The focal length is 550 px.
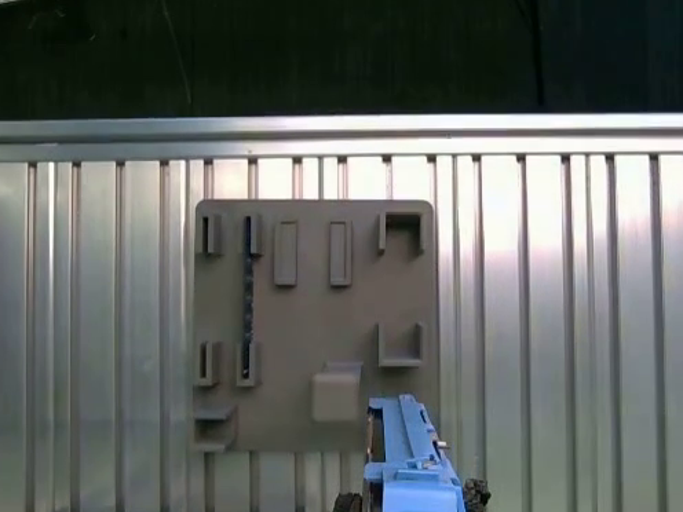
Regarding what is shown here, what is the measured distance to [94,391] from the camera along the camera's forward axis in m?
0.485

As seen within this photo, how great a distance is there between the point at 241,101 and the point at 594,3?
2.942ft

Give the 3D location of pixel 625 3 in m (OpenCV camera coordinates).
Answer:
(0.701, -0.623, 1.328)

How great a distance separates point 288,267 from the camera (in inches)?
18.34

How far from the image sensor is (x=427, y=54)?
4.379 feet

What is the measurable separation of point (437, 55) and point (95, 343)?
1.109m

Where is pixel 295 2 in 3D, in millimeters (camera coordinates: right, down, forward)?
(-111, -617, 1366)

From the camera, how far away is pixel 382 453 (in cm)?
17.9

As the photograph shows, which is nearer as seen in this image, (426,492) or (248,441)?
(426,492)

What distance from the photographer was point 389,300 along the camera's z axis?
466mm

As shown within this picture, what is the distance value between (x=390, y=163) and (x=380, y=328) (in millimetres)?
148

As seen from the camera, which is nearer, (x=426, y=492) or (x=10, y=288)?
(x=426, y=492)

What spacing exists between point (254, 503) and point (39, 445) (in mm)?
196

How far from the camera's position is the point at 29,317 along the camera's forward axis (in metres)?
0.494

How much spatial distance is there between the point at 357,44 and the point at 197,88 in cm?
40.1

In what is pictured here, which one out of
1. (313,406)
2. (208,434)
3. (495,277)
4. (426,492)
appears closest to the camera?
(426,492)

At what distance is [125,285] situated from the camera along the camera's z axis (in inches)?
19.34

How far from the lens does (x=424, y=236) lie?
453 mm

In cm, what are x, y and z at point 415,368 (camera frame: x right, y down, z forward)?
(6.4, 9.7, 46.3)

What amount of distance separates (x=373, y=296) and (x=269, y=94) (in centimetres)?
99.9

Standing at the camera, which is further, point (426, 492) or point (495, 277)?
point (495, 277)

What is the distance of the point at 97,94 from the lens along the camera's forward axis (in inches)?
54.01

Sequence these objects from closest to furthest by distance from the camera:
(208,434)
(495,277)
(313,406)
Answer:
(313,406)
(208,434)
(495,277)
